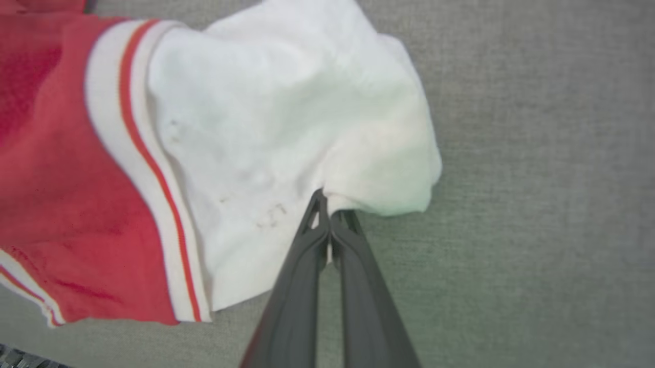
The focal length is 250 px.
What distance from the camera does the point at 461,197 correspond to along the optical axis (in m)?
0.094

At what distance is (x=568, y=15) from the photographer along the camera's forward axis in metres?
0.095

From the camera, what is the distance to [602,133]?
9.2 cm

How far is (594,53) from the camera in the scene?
0.305 ft
